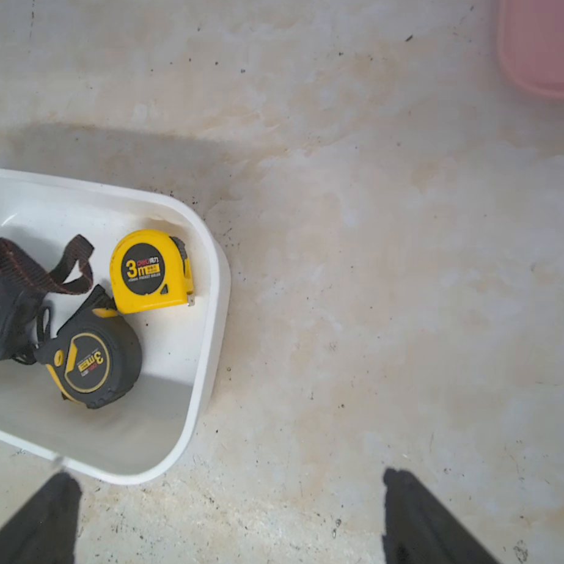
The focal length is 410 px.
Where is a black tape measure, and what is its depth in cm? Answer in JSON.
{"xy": [93, 356], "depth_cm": 28.6}
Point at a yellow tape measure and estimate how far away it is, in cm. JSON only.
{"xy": [150, 260], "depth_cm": 28.3}
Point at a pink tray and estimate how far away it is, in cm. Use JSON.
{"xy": [549, 56], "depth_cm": 24.8}
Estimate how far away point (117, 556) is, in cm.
30.8
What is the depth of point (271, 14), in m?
0.309
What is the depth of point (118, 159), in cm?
33.9
